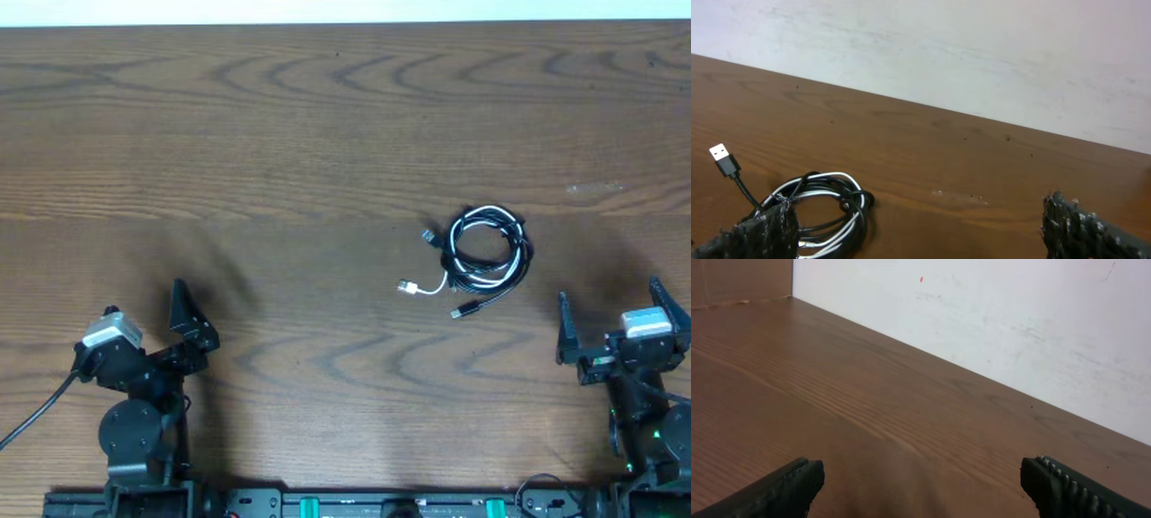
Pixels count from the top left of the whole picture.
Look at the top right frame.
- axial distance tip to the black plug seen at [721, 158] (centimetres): 13.2
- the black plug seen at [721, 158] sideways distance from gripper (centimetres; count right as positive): -18.9
